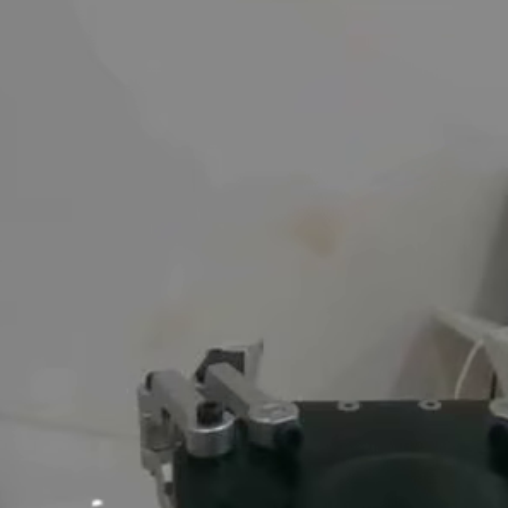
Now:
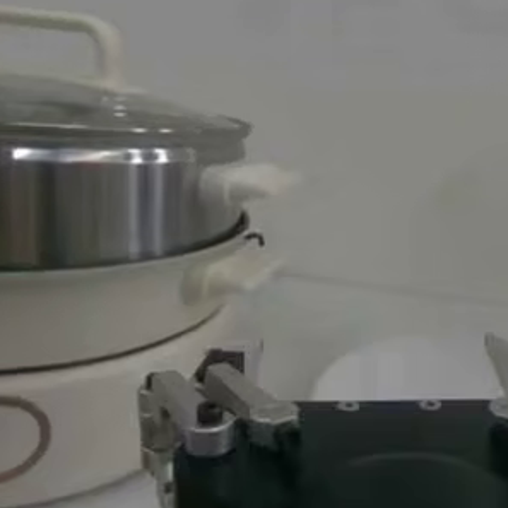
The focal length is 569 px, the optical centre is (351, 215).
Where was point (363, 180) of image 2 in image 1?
[64, 310]
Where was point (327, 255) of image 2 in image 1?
[9, 389]
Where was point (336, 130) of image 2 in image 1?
[41, 255]
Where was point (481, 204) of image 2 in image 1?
[187, 346]
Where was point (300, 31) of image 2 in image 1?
[16, 149]
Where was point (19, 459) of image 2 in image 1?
out of view
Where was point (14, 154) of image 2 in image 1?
out of view
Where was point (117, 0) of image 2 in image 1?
out of view
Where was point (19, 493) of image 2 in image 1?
out of view
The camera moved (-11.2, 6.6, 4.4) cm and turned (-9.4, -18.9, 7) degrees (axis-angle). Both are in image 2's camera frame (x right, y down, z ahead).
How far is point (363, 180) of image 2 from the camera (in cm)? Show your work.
Match in image 1: (64, 310)
Lens distortion: small
Without the rotation = (64, 310) rotated by (9.4, 18.9, -7) degrees = (281, 230)
Disparity in x = 281 - 363 = -82 px
Pixels from centre = 281 - 351 = -70 px
Depth = (focal length * move right - pixels from centre * move ahead) / disparity = (569 * (-11.2) - (-70) * 4.4) / (-82) = (-6372.8 - (-308)) / (-82) = -6064.8 / (-82) = 74.0 cm
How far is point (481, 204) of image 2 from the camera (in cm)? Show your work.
Match in image 1: (187, 346)
Lens distortion: small
Without the rotation = (187, 346) rotated by (9.4, 18.9, -7) degrees = (391, 254)
Disparity in x = 391 - 481 = -90 px
Pixels from centre = 391 - 351 = 40 px
Depth = (focal length * move right - pixels from centre * move ahead) / disparity = (569 * (-11.2) - 40 * 4.4) / (-90) = (-6372.8 - 176) / (-90) = -6548.8 / (-90) = 72.8 cm
